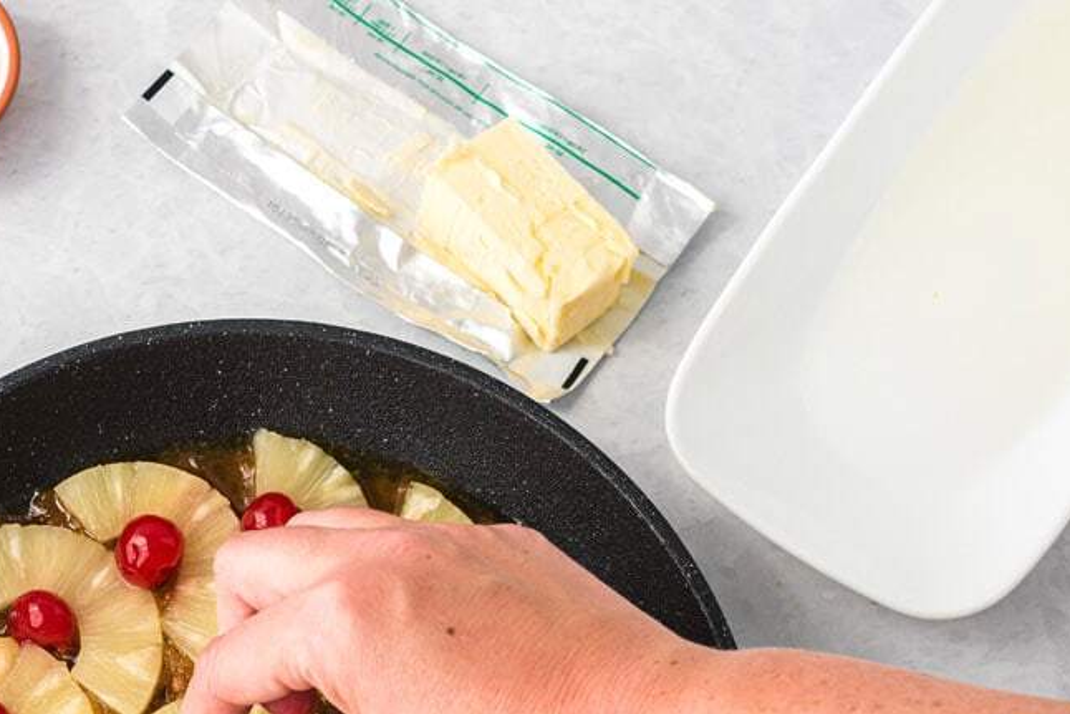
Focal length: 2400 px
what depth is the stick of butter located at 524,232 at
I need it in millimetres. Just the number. 778
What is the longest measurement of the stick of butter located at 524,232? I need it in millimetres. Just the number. 74
